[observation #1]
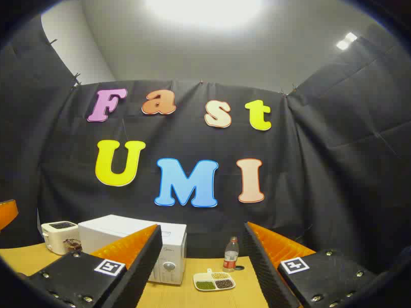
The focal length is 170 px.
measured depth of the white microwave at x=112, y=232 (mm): 452
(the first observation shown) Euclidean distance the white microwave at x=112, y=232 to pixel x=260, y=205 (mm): 797
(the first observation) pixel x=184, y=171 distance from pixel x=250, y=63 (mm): 2152
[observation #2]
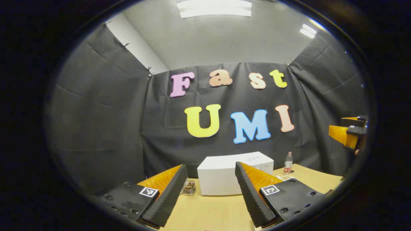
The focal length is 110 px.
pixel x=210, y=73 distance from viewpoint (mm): 1202
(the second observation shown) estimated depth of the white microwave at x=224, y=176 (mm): 496
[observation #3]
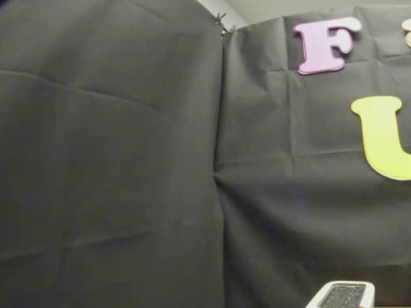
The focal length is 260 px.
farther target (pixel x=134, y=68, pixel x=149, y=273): pixel x=134, y=68
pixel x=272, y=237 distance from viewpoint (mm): 776
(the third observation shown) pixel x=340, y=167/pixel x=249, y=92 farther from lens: pixel x=249, y=92
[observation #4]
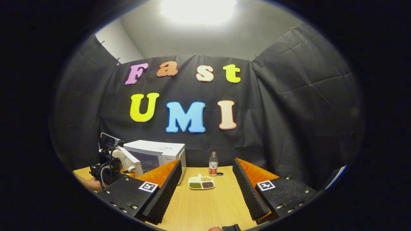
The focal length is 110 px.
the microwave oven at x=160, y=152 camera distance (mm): 504
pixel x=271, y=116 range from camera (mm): 769
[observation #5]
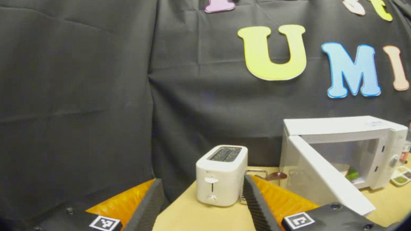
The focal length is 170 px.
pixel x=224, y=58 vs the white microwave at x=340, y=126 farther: pixel x=224, y=58
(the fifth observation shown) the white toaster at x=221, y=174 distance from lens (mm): 452
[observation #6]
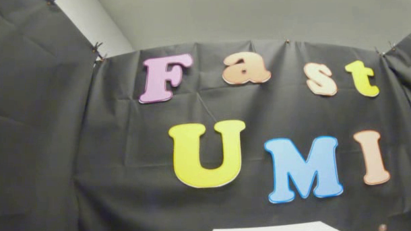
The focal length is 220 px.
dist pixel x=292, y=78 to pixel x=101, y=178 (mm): 1174
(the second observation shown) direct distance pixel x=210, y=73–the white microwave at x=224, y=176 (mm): 1192
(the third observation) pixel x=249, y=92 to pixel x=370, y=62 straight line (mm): 500
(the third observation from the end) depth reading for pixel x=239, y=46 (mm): 1740
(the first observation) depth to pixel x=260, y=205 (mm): 885
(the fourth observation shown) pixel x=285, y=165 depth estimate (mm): 551
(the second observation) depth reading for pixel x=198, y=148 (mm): 917
